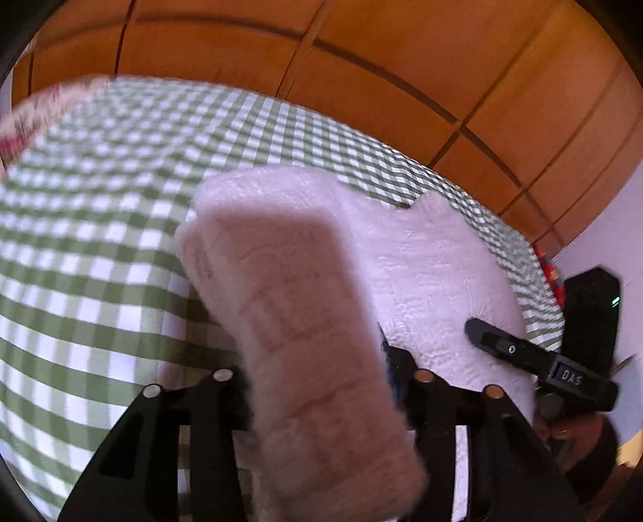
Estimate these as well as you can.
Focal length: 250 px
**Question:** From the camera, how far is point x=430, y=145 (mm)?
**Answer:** 473mm

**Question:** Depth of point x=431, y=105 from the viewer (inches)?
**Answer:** 15.4in

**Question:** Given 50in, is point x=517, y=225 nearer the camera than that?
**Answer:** yes

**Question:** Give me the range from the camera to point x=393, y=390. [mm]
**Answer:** 83mm

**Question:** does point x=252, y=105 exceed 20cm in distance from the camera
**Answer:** yes

